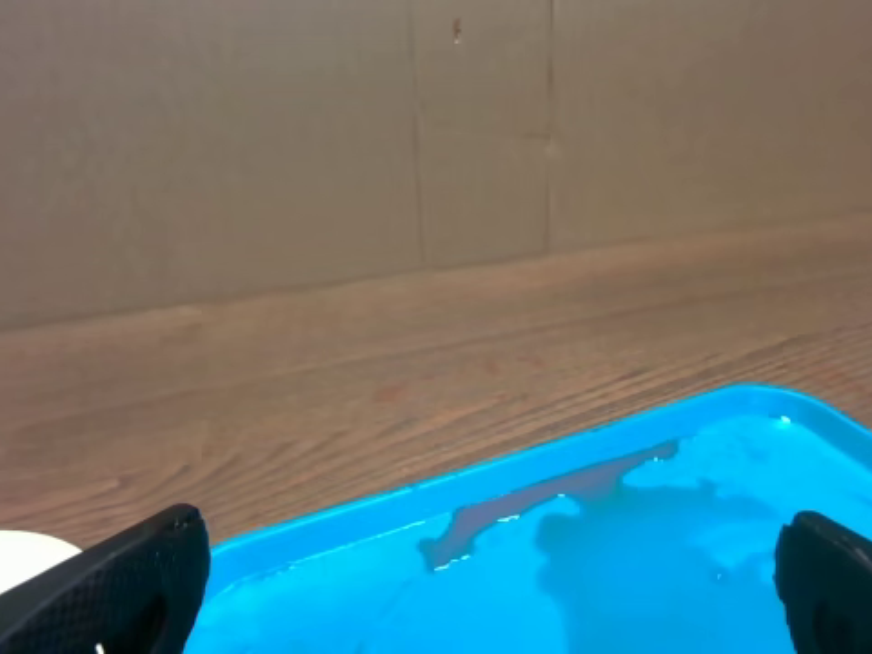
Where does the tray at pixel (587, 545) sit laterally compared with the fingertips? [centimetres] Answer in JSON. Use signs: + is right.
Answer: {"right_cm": 4.9}
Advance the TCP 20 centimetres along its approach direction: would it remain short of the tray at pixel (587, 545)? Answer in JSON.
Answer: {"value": false}
